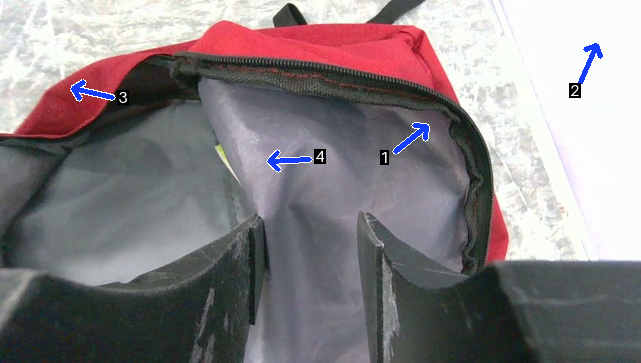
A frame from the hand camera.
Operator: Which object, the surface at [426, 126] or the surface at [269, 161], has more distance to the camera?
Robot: the surface at [426, 126]
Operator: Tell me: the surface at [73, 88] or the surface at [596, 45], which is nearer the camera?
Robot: the surface at [73, 88]
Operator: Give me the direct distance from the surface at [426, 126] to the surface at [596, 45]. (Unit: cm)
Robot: roughly 34.1 centimetres
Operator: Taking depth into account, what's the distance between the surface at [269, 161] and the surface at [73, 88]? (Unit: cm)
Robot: roughly 22.3 centimetres
